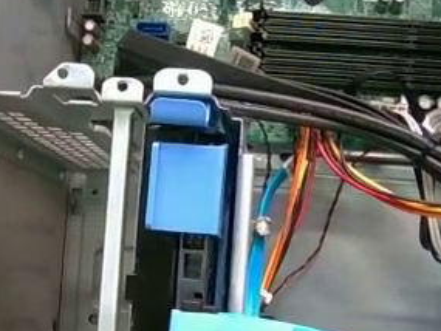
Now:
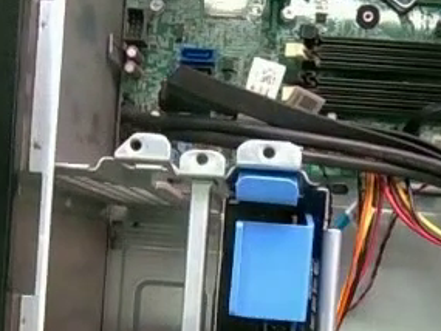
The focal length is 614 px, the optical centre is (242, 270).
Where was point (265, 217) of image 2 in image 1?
[181, 140]
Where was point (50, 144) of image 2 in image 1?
out of view
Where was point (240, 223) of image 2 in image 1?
[156, 143]
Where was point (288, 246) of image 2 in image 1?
[201, 164]
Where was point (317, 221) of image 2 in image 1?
[232, 148]
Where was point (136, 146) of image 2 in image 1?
[63, 74]
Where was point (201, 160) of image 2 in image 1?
[122, 87]
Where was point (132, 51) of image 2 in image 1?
[90, 25]
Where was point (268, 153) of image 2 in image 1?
[182, 80]
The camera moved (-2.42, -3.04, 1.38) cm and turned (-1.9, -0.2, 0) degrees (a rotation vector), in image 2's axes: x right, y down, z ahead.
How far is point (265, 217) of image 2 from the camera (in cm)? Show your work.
Match in image 1: (181, 140)
Lens distortion: small
With the camera's turn undone = (181, 140) rotated by (1.9, 0.2, 0) degrees = (183, 119)
Shift in y = 119 - 217 = -98 px
Pixels from centre = 119 - 270 = -151 px
Depth = (focal length * move down - pixels from centre * move ahead) / shift = (614 * (-3.04) - (-151) * 1.38) / (-98) = (-1866.56 - (-208.38)) / (-98) = -1658.18 / (-98) = 16.9 cm
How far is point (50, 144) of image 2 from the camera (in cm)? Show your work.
Match in image 1: out of view, so can't triangulate
Estimated depth ≈ 15.7 cm
